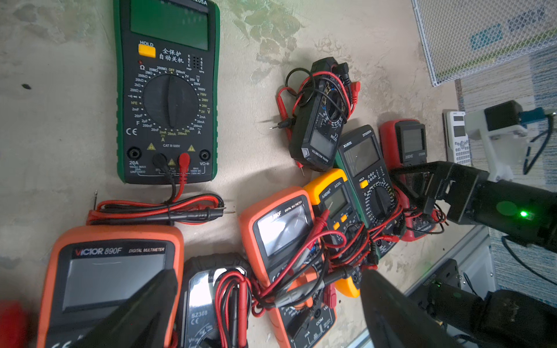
**Question:** which is closer to the gripper fingertips, the green multimeter seen at x=167, y=90 or the orange multimeter seen at x=283, y=241?
1: the orange multimeter
2: the green multimeter
**Answer:** 1

**Question:** the spot where the orange multimeter seen at x=283, y=241 is: what camera-relative move (left/right, up/down, forward/back) gets the black clamp meter seen at x=208, y=301 there?
1: right 6.6 cm, up 4.2 cm, forward 2.0 cm
2: left 6.6 cm, down 4.2 cm, forward 2.0 cm
3: right 6.6 cm, down 4.2 cm, forward 2.0 cm
4: left 6.6 cm, up 4.2 cm, forward 2.0 cm
**Answer:** 1

